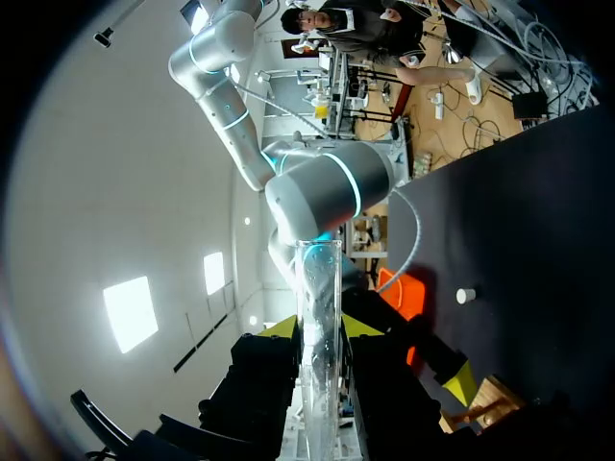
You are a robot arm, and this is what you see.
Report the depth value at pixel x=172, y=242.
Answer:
Approx. 194.1 cm.
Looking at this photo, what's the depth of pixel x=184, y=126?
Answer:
Approx. 186.3 cm.
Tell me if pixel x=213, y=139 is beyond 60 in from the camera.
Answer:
Yes.
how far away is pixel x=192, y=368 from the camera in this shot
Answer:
Approx. 192.9 cm.
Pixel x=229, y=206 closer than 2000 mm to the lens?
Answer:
No.
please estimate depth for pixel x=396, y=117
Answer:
Approx. 198.8 cm.
